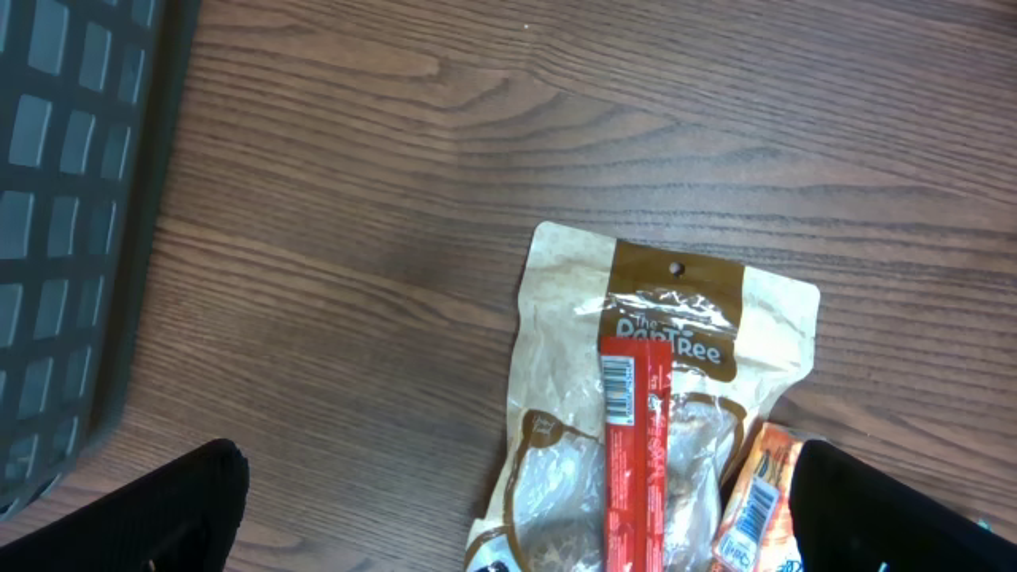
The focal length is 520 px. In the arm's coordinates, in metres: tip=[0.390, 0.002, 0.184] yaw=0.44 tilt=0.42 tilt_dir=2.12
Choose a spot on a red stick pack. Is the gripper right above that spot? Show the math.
Red stick pack: at (633, 358)
Spot straight below the gripper: (524, 337)
Offset right in the image: about 0.052 m
Offset up in the image: about -0.006 m
Image right, in the arm's axes = (cos(yaw), sin(yaw)) = (cos(0.44), sin(0.44)) = (0.905, 0.426)
Image up, in the arm's axes = (-sin(yaw), cos(yaw)) = (-0.426, 0.905)
Move = offset right * image right + offset up * image up = 0.052 * (0.905, 0.426) + (-0.006) * (-0.426, 0.905) = (0.050, 0.017) m
Goal = tip + move = (0.390, 0.002) + (0.050, 0.017) = (0.440, 0.019) m
Length of the move = sqrt(0.050^2 + 0.017^2) = 0.053 m
Lined up (within 0.02 m)? 0.053 >= 0.02, so no
